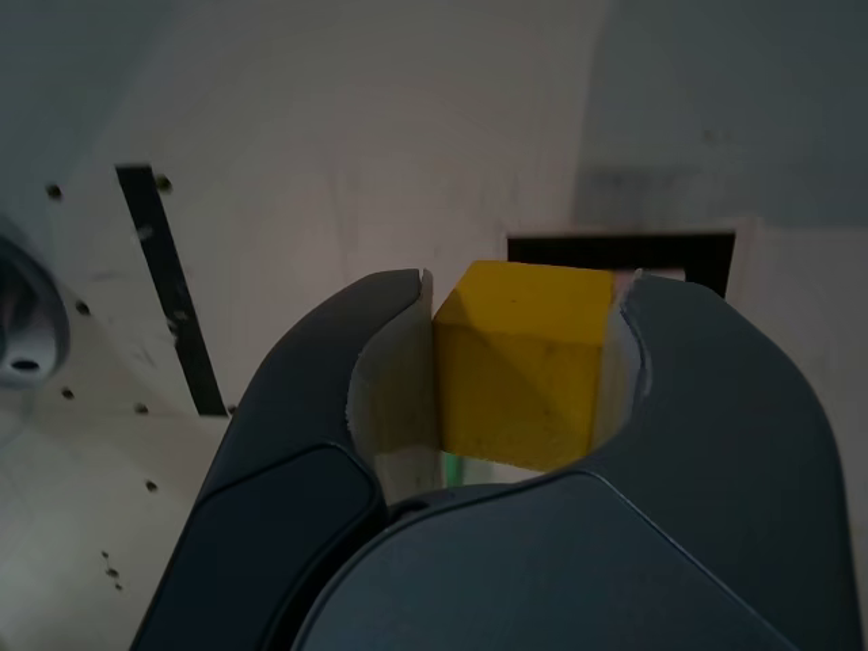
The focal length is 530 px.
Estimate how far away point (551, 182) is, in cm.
22.9
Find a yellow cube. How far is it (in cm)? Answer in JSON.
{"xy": [520, 421], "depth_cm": 11.6}
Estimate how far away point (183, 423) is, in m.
0.331
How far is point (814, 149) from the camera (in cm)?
20.7
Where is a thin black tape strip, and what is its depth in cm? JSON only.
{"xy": [137, 176], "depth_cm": 26.1}
